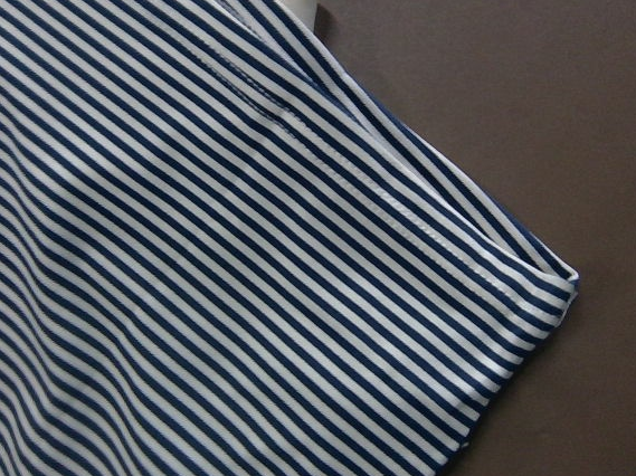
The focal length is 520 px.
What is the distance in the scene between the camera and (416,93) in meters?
0.200

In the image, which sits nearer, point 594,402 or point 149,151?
point 594,402

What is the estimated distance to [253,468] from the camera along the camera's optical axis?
0.195 m

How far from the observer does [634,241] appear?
18.8 cm

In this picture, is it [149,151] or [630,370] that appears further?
[149,151]

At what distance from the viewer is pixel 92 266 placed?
20.9 cm

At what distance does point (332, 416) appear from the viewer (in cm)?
19.2

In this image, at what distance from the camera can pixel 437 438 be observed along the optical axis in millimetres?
187

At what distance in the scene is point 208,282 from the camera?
203mm

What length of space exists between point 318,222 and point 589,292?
10.3cm

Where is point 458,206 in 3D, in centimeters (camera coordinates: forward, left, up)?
(19.4, -5.3, 1.2)

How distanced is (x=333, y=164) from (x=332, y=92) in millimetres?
29

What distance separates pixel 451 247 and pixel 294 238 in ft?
0.195

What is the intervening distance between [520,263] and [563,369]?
0.042m

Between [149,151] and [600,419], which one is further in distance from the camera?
[149,151]

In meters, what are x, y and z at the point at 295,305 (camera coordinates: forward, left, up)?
(0.198, 0.009, -0.026)

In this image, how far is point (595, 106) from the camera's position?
193 mm

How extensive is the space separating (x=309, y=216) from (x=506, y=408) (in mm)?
103

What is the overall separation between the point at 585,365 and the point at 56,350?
202 millimetres

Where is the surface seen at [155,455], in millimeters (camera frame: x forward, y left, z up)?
(198, 62, -84)

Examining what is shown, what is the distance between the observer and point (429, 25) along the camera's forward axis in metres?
0.201
